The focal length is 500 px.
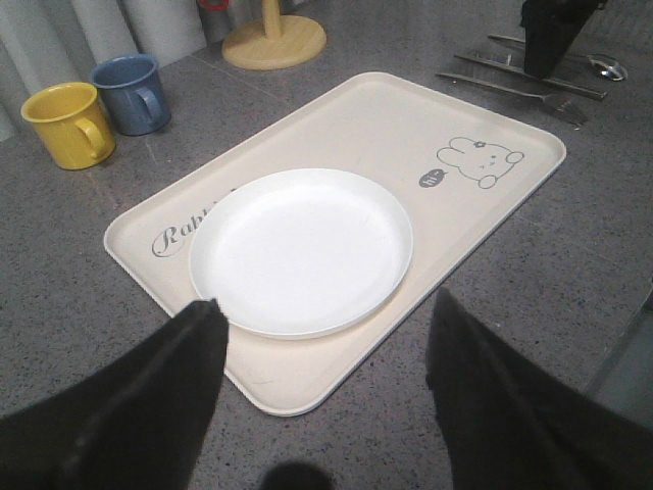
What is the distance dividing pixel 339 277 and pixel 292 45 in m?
0.417

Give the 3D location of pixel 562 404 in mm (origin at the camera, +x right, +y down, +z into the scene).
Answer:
(36, 28, 77)

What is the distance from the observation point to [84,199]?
51.1 centimetres

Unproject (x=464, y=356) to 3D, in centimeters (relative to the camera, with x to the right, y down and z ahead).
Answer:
(2.8, 2.7, 10.1)

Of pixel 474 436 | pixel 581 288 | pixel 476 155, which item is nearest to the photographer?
pixel 474 436

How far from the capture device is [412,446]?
30.9 cm

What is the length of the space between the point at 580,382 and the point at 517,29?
51.9cm

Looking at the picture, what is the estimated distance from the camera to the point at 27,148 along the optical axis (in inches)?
23.22

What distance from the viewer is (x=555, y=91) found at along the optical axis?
1.871 ft

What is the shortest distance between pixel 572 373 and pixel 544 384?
0.291 metres

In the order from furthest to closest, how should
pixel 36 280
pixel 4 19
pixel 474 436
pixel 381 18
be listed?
1. pixel 381 18
2. pixel 4 19
3. pixel 36 280
4. pixel 474 436

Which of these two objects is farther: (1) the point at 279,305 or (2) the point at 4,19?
(2) the point at 4,19

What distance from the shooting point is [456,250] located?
41.4 centimetres

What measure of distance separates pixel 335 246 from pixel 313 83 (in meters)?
0.289

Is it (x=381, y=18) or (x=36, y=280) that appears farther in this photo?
(x=381, y=18)

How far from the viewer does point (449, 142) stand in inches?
20.39

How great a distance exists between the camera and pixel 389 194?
442 millimetres

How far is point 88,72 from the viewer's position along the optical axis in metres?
0.656

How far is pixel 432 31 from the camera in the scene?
709 mm

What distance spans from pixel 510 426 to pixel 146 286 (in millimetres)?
367

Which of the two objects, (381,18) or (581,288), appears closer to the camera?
(581,288)

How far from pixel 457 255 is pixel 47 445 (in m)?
0.374

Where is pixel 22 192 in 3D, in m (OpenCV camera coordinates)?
(-0.319, -0.031, 0.530)
